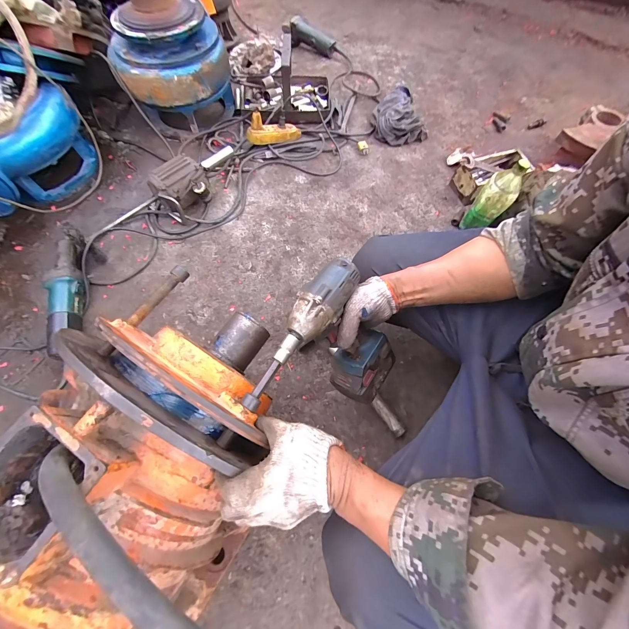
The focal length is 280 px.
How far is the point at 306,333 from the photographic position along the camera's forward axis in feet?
1.251

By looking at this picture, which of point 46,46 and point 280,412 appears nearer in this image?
point 280,412

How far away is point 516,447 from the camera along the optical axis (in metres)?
0.332

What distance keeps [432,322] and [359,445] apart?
12.26 inches

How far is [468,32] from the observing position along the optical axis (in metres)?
1.146

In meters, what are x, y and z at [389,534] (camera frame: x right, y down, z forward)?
(0.073, 0.214, 0.277)

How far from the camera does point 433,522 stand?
25.4 centimetres

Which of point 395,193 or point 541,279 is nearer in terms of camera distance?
point 541,279

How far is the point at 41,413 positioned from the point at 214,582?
0.435m

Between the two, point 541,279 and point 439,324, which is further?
point 439,324

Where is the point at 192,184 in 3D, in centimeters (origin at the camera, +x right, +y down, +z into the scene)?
(-34.2, -36.3, 79.5)

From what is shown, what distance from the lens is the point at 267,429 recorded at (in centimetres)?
34.6

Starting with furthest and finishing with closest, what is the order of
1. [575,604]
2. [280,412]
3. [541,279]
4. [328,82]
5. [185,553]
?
[328,82] → [280,412] → [541,279] → [185,553] → [575,604]

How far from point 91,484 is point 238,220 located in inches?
29.28

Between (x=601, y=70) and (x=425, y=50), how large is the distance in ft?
2.201

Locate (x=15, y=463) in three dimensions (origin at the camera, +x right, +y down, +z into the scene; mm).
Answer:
(-290, 144, 275)

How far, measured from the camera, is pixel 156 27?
754mm

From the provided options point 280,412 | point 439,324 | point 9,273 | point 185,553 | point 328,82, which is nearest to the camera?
point 185,553

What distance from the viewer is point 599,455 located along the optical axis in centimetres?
27.6

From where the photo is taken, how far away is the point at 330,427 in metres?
0.626

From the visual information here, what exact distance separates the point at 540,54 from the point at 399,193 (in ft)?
3.013

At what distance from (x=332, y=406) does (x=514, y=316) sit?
1.297 ft

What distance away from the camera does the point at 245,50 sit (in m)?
1.121
